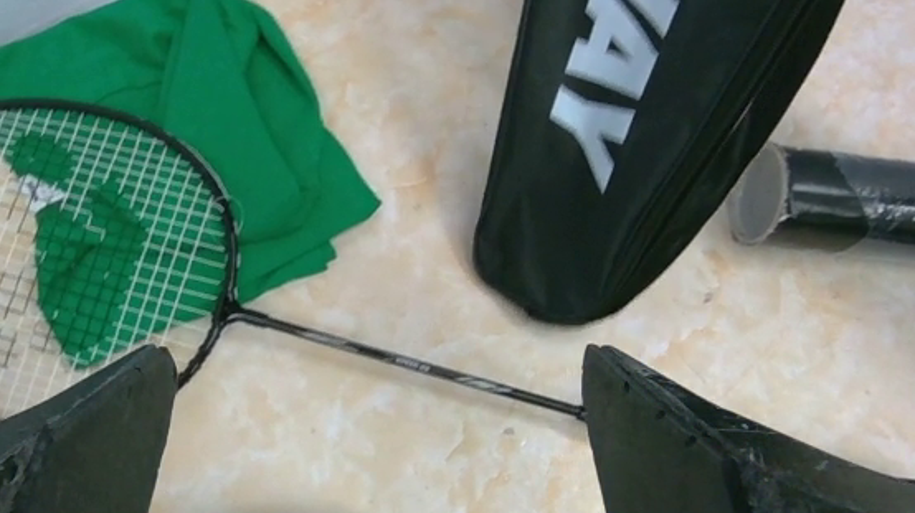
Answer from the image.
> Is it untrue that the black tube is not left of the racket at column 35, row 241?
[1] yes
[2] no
2
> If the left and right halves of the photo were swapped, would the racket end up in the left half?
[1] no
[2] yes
1
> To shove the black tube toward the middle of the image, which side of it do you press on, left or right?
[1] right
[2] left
1
